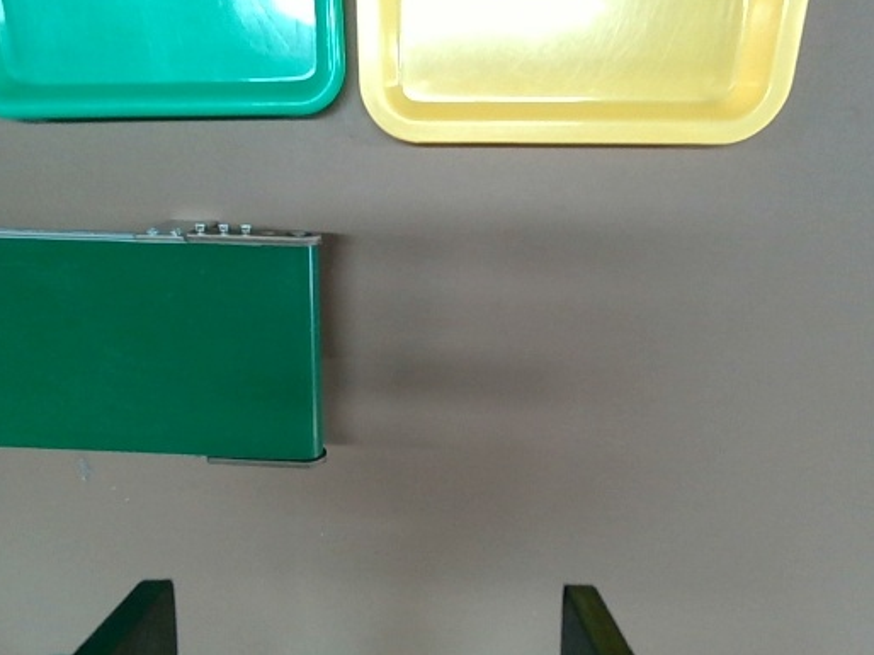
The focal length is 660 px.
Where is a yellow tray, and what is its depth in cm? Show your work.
Location: (485, 45)
Opposite edges: (359, 47), (798, 47)
Apparent size = 798 − 359 = 439 px
Actual size ≈ 26.7 cm
Depth = focal length × actual size ÷ apparent size = 660 × 26.7 ÷ 439 = 40.1 cm
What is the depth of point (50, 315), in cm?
42.5
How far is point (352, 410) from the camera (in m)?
0.519
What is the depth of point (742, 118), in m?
0.409
